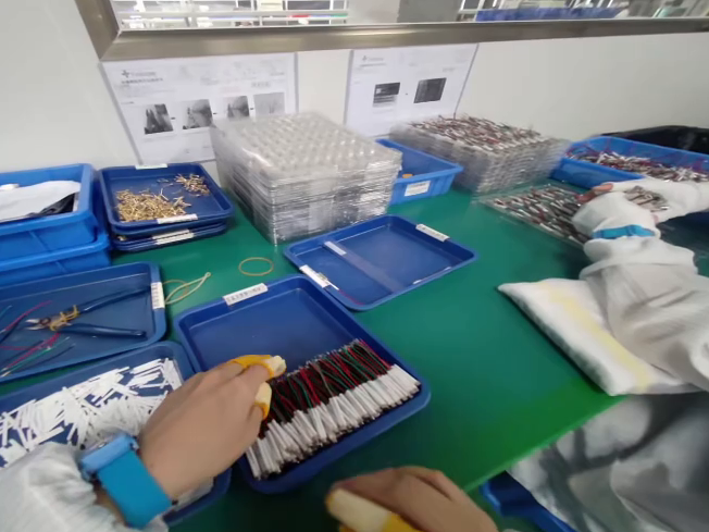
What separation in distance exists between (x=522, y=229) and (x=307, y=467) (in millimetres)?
515

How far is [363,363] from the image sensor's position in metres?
0.331

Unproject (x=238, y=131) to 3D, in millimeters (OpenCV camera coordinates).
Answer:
(-187, -290, 507)

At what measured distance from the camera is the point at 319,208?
1.574ft

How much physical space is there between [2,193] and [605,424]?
37.73 inches

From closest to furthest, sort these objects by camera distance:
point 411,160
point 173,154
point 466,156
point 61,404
point 61,404 → point 173,154 → point 466,156 → point 411,160

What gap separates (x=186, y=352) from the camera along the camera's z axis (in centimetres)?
31.3

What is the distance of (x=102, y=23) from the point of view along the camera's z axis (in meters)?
0.354

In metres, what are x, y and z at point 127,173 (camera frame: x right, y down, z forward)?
(-0.379, -0.204, 0.501)

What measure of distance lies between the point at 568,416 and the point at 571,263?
0.283 meters

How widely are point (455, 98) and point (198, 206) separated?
0.670m

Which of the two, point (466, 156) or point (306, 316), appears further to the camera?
point (466, 156)

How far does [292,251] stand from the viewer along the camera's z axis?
0.465 meters

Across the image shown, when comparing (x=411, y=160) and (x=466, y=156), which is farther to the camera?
(x=411, y=160)

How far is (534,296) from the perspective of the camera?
422 millimetres

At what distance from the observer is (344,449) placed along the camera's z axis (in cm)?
27.1

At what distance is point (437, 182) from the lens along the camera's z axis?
25.49 inches

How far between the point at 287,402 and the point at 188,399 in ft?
0.311

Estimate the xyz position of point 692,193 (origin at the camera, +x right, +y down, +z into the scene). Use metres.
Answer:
(0.445, -0.135, 0.538)

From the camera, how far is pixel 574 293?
0.426 meters

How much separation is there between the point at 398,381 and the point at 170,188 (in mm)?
476

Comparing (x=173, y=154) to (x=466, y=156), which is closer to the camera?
(x=173, y=154)

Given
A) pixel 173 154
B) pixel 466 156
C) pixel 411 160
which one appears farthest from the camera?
pixel 411 160
